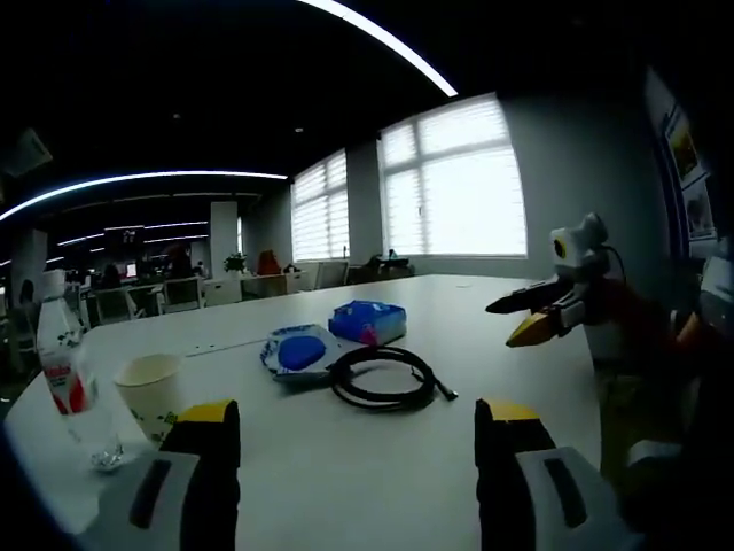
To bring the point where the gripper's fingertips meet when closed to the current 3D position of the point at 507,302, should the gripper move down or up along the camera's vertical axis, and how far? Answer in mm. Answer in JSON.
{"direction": "up", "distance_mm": 31}

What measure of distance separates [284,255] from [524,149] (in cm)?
447.7

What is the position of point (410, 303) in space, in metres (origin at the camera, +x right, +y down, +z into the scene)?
(0.146, 0.048, 0.788)

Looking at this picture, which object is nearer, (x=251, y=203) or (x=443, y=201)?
(x=443, y=201)

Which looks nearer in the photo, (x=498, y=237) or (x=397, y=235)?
(x=498, y=237)

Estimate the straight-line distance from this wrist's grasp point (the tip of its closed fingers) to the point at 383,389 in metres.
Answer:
0.173

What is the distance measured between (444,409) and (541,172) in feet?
7.866

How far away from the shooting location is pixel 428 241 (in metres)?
2.691

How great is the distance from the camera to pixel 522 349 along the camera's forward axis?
340 millimetres

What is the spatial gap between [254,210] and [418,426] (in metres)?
6.242

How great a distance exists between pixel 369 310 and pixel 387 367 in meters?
0.143

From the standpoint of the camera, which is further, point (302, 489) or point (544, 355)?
point (544, 355)

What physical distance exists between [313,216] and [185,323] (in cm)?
386.0

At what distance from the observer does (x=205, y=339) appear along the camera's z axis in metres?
0.465

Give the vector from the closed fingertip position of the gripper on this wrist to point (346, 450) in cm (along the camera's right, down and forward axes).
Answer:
(-1.3, 8.9, 5.2)

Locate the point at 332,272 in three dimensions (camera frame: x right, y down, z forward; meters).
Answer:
(-0.387, -0.188, 2.793)

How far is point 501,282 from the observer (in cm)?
113.4

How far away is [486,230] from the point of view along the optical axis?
85.81 inches

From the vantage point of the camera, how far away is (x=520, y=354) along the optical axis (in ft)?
1.061

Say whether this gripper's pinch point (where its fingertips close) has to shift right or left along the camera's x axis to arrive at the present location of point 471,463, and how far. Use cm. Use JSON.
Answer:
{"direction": "right", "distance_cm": 8.7}

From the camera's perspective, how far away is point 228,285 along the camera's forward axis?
9.226ft

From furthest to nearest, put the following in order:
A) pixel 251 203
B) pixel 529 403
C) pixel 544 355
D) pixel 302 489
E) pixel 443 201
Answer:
pixel 251 203 > pixel 443 201 > pixel 544 355 > pixel 529 403 > pixel 302 489

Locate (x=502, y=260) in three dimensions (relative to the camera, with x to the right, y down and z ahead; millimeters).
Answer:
(1322, -278, 2058)

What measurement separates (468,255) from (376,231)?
4.255ft

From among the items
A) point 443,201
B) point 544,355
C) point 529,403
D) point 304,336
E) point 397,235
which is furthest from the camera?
point 397,235

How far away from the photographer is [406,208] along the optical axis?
2857mm

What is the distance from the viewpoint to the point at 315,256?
421.8 cm
